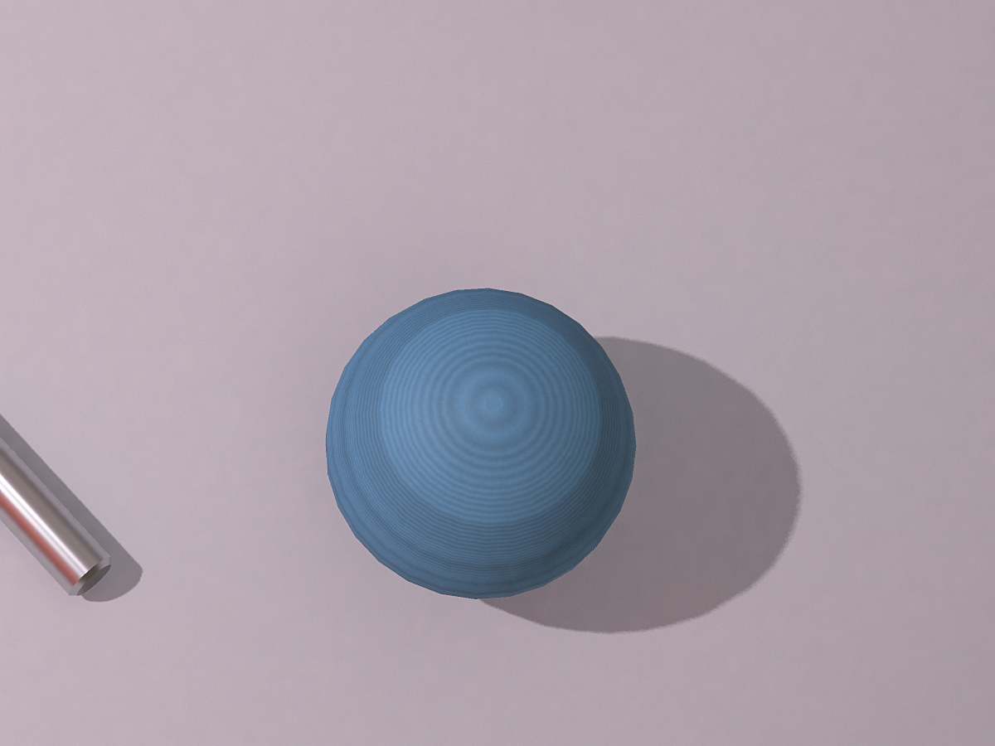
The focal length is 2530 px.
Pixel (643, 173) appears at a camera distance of 51.1cm.
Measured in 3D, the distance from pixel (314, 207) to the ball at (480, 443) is 8.8cm.
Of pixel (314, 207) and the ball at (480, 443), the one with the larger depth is pixel (314, 207).
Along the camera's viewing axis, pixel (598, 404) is 44.6cm out.
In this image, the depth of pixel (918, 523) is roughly 49.7cm.
